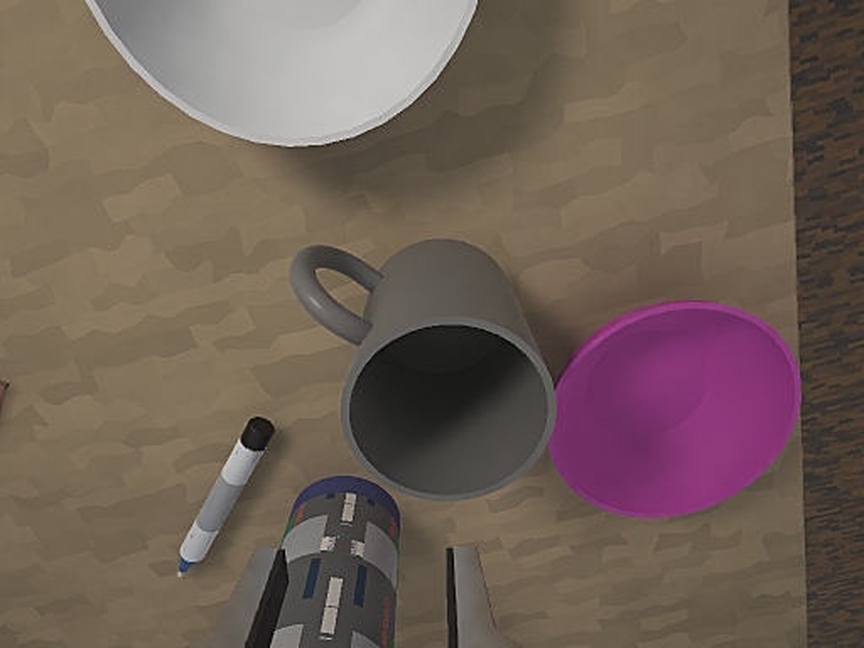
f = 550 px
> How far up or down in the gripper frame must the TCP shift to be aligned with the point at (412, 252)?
You need 0.031 meters up.
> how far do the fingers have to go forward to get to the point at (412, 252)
Approximately 0.158 meters.
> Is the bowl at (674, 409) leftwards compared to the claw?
No.
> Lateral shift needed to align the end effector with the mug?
0.017 meters right, more or less.
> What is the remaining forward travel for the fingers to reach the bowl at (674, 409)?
0.172 meters or so.
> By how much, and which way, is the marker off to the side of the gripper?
It comes to 0.101 meters left.
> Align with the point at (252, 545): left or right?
Left, no doubt.
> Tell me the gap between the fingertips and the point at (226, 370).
Roughly 0.202 meters.
